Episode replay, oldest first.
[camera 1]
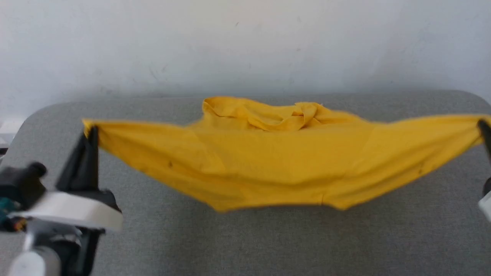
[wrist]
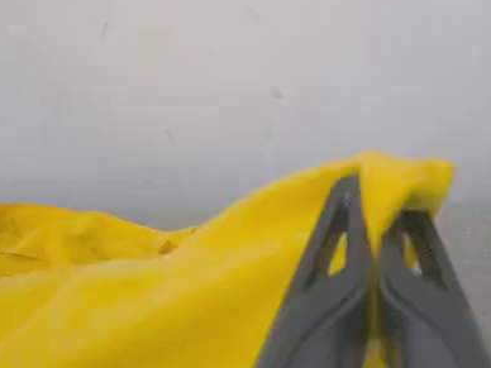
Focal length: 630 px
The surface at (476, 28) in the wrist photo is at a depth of 53.2 cm.
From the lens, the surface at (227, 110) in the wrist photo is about 65.5 cm away.
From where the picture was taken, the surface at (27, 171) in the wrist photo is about 77.3 cm away.
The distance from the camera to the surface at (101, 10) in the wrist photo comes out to 61.2 cm.
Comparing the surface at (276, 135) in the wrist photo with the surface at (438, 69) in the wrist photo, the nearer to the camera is the surface at (438, 69) in the wrist photo.
